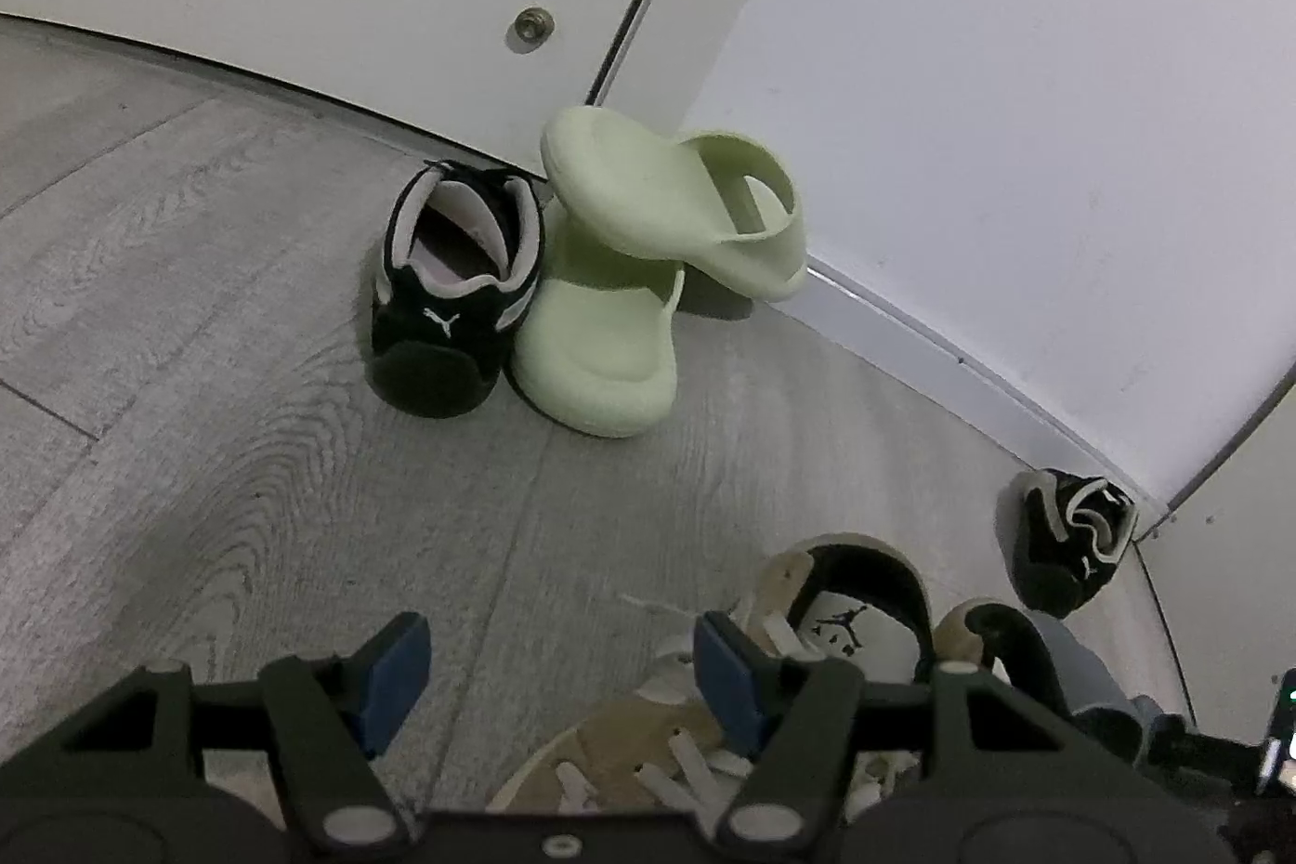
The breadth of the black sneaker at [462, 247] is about 8.2 centimeters.
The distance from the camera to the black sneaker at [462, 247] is 38.0 centimeters.
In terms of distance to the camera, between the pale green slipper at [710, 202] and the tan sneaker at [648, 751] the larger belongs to the pale green slipper.
